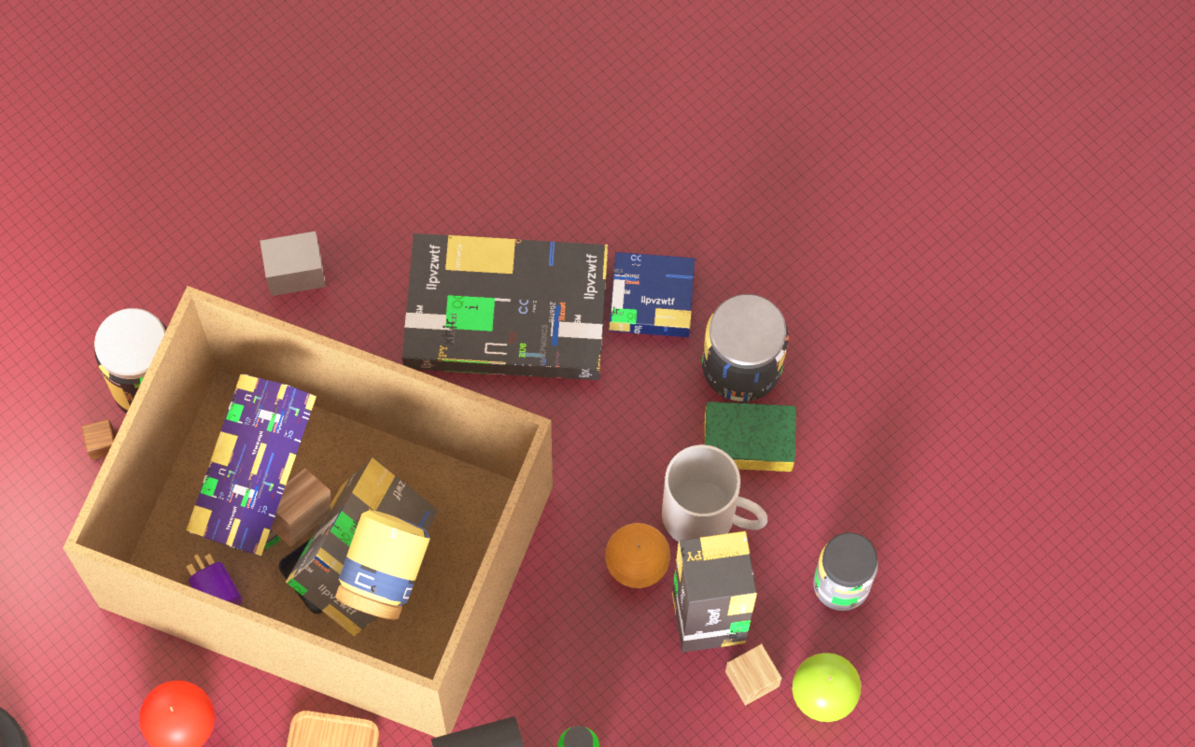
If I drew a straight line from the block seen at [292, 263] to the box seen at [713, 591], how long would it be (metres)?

around 0.62 m

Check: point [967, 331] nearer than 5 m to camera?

yes

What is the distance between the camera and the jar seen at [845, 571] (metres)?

around 2.81 m

